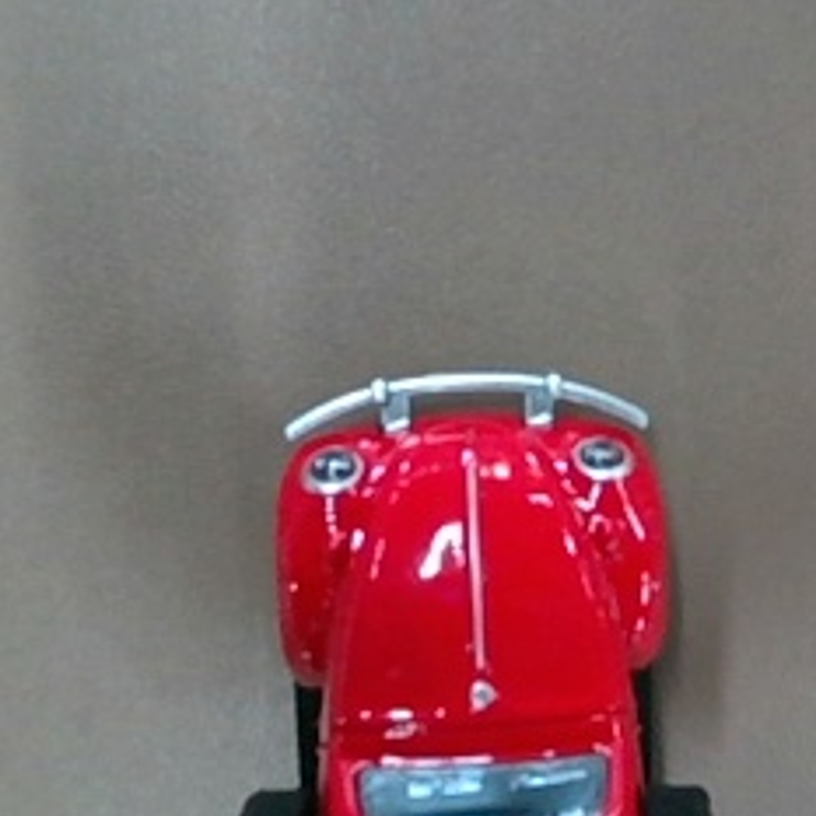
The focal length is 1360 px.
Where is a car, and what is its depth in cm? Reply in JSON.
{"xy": [471, 555], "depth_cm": 14.0}
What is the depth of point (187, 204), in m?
0.166
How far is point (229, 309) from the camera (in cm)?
16.8
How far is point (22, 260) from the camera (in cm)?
16.6
